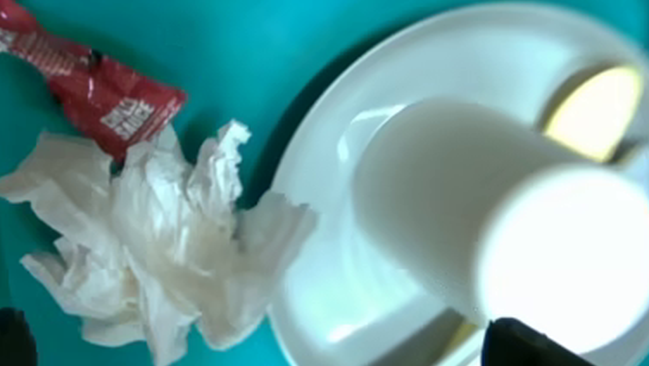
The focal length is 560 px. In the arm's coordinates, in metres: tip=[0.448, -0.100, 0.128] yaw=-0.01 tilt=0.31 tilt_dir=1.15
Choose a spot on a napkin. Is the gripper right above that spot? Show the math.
Napkin: at (171, 261)
Where the gripper would land: (220, 190)
Gap right in the picture ≈ -0.016 m
Gap up in the picture ≈ -0.022 m
Picture right, in the arm's axes = (cos(yaw), sin(yaw)) = (cos(-0.01), sin(-0.01)) = (1.000, -0.010)
Picture up, in the arm's axes = (-sin(yaw), cos(yaw)) = (0.010, 1.000)
Move = gap right × picture right + gap up × picture up = -0.016 × (1.000, -0.010) + (-0.022) × (0.010, 1.000) = (-0.016, -0.022) m
Target = tip + move = (0.448, -0.100) + (-0.016, -0.022) = (0.432, -0.122) m
Distance to move = √((-0.016)² + (-0.022)²) = 0.027 m
Lined up (within 0.02 m)? 0.027 ≥ 0.02, so no
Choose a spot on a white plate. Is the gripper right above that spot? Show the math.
White plate: at (363, 327)
Where the gripper would land: (220, 190)
Gap right in the picture ≈ 0.062 m
Gap up in the picture ≈ -0.068 m
Picture right, in the arm's axes = (cos(yaw), sin(yaw)) = (cos(-0.01), sin(-0.01)) = (1.000, -0.010)
Picture up, in the arm's axes = (-sin(yaw), cos(yaw)) = (0.010, 1.000)
Move = gap right × picture right + gap up × picture up = 0.062 × (1.000, -0.010) + (-0.068) × (0.010, 1.000) = (0.061, -0.069) m
Target = tip + move = (0.448, -0.100) + (0.061, -0.069) = (0.509, -0.169) m
Distance to move = √(0.061² + (-0.069)²) = 0.092 m
Lined up (within 0.02 m)? 0.092 ≥ 0.02, so no
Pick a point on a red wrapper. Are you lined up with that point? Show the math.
Red wrapper: at (121, 104)
Where the gripper would land: (220, 190)
Gap right in the picture ≈ -0.033 m
Gap up in the picture ≈ 0.028 m
Picture right, in the arm's axes = (cos(yaw), sin(yaw)) = (cos(-0.01), sin(-0.01)) = (1.000, -0.010)
Picture up, in the arm's axes = (-sin(yaw), cos(yaw)) = (0.010, 1.000)
Move = gap right × picture right + gap up × picture up = -0.033 × (1.000, -0.010) + 0.028 × (0.010, 1.000) = (-0.033, 0.028) m
Target = tip + move = (0.448, -0.100) + (-0.033, 0.028) = (0.415, -0.072) m
Distance to move = √((-0.033)² + 0.028²) = 0.043 m
Lined up (within 0.02 m)? 0.043 ≥ 0.02, so no
